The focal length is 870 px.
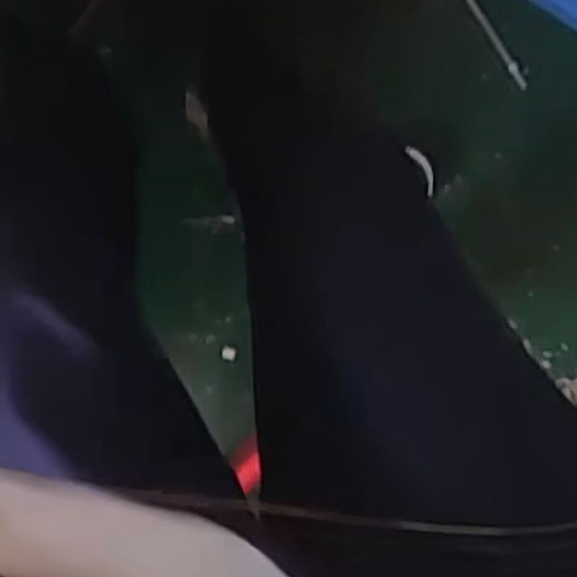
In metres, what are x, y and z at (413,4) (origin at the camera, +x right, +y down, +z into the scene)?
(0.144, -0.330, 1.037)

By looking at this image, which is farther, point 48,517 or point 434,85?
point 434,85

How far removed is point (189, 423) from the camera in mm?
541

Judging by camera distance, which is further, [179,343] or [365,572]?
[179,343]

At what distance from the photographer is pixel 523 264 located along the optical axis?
1.064 m

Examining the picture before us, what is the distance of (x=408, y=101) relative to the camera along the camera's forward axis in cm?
105.4

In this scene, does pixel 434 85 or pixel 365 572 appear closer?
pixel 365 572

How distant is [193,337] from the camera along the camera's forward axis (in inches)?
42.62

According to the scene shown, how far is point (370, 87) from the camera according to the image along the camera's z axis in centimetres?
104.6

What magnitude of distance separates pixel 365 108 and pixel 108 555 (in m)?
0.884

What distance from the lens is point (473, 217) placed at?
3.509 feet

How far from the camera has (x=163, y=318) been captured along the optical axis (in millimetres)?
1079

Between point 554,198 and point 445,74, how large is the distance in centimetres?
19.2

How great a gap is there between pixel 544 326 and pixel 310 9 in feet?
1.529

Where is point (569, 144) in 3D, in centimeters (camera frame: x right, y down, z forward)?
(32.0, -16.6, 104.6)

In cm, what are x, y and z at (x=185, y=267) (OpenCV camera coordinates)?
(-12.9, -2.6, 107.7)

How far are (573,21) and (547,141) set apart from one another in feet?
0.440

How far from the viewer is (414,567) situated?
0.474 meters

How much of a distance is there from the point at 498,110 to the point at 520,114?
0.082ft

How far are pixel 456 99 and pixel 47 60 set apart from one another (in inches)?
18.94

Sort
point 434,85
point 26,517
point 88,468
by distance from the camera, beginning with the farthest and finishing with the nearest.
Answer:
point 434,85
point 88,468
point 26,517

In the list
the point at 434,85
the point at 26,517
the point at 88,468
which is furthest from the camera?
the point at 434,85

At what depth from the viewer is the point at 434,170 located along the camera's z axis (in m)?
1.046
